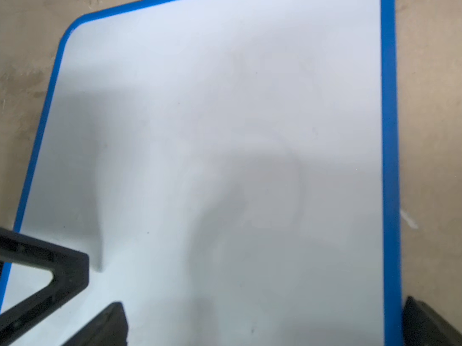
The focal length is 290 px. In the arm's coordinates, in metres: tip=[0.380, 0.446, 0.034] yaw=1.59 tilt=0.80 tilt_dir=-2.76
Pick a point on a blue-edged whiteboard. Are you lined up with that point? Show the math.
Blue-edged whiteboard: pixel (214, 164)
Going straight down, the gripper lands at: (288, 310)
Gap right in the picture ≈ -0.037 m
Gap up in the picture ≈ 0.060 m
Picture right, in the arm's axes = (cos(yaw), sin(yaw)) = (cos(1.59), sin(1.59)) = (-0.019, 1.000)
Picture up, in the arm's axes = (-sin(yaw), cos(yaw)) = (-1.000, -0.019)
Move = gap right * picture right + gap up * picture up = -0.037 * (-0.019, 1.000) + 0.060 * (-1.000, -0.019) = (-0.059, -0.038) m
Goal = tip + move = (0.380, 0.446) + (-0.059, -0.038) = (0.321, 0.408) m
Length of the move = sqrt((-0.059)^2 + (-0.038)^2) = 0.070 m
Lined up (within 0.02 m)? 0.070 >= 0.02, so no
